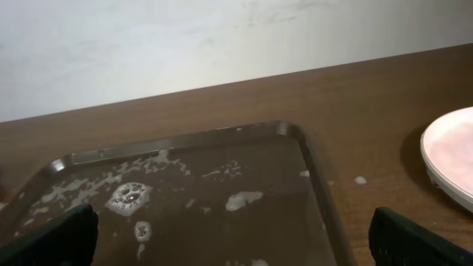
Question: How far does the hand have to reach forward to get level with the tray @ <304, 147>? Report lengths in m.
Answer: 0.254m

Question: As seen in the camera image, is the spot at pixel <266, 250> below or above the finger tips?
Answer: below

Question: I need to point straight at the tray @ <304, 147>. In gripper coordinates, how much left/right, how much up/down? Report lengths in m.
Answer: 0.095m to the right, then 0.124m down

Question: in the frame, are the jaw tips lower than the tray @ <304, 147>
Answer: yes

